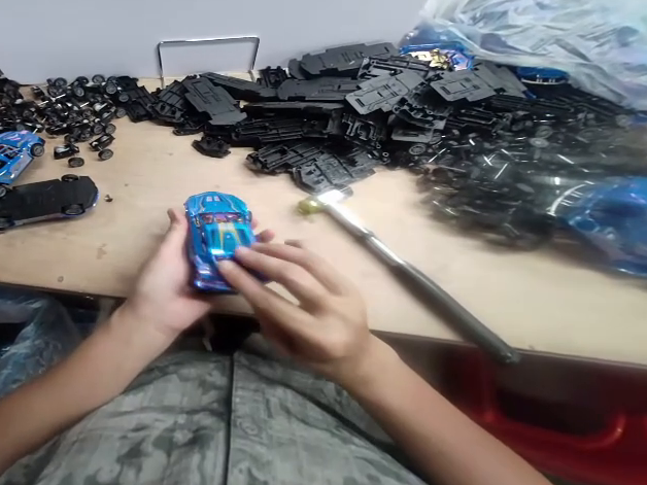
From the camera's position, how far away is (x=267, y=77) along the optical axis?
18.81 inches

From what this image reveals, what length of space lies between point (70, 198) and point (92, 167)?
8.6cm

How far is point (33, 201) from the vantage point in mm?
258

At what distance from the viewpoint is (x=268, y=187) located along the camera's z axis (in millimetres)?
402

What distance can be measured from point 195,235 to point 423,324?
0.255m

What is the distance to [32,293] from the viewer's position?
0.479 meters

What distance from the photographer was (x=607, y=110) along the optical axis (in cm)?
57.8

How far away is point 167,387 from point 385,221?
12.86 inches

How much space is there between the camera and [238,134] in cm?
39.3

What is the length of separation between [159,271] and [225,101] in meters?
0.333

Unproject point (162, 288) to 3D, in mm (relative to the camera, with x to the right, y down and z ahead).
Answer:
(-123, 53, 243)

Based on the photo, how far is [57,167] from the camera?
310 mm

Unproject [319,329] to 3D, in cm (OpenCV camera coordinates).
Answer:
(-0.6, 7.0, 23.1)

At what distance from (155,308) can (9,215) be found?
0.216 metres

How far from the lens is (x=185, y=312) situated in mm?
259

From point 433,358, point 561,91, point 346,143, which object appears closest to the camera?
point 346,143

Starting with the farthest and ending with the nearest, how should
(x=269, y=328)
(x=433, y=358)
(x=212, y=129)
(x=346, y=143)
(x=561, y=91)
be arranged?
1. (x=433, y=358)
2. (x=561, y=91)
3. (x=346, y=143)
4. (x=212, y=129)
5. (x=269, y=328)

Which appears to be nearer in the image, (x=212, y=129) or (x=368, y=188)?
(x=212, y=129)

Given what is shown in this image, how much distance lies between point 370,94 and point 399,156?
0.112m

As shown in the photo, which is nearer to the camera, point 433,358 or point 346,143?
point 346,143

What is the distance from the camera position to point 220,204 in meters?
0.289

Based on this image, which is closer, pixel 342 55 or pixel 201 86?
pixel 201 86

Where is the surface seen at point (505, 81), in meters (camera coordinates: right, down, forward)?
(0.247, -0.312, 0.558)
